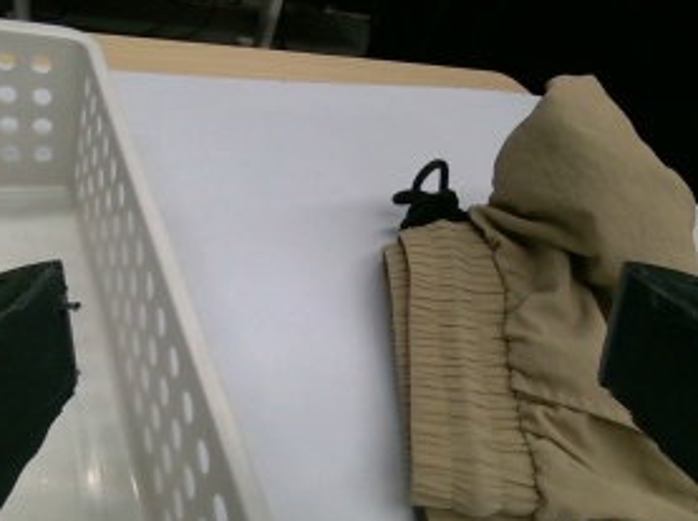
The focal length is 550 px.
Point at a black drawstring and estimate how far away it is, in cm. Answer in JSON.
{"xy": [424, 195], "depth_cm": 33.4}
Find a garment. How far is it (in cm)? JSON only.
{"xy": [535, 348], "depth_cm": 23.4}
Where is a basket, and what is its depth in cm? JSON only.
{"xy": [132, 222], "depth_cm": 19.1}
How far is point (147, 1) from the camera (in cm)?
202.5
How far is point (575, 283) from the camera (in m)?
0.25
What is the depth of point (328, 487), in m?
0.22
